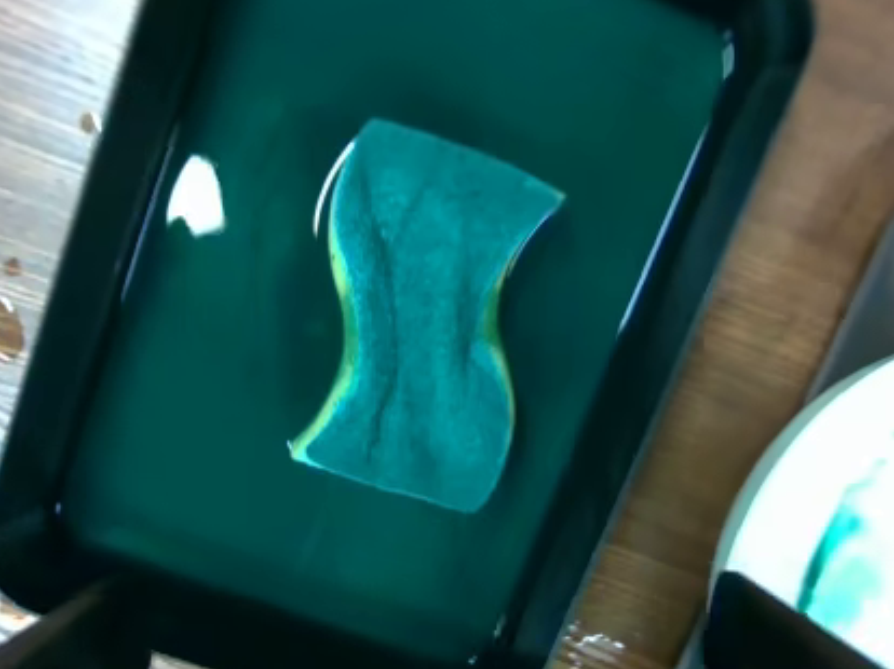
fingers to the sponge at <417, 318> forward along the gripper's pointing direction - 0.133m
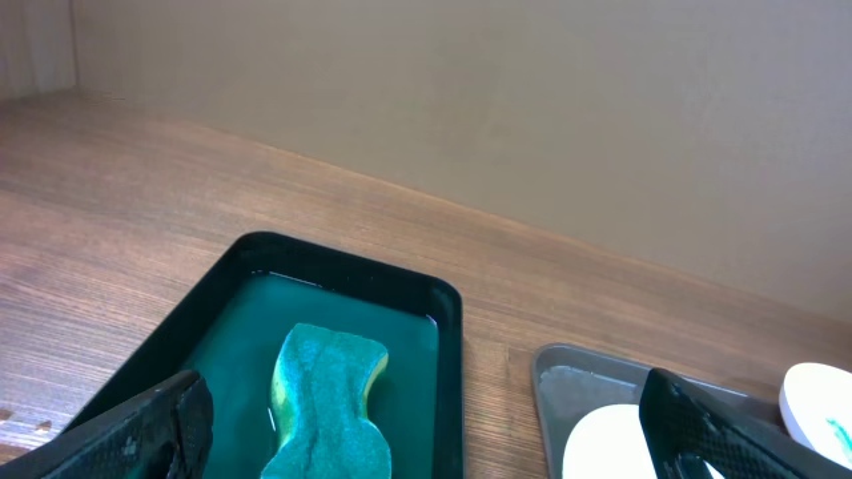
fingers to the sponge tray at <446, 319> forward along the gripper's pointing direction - 0.225m
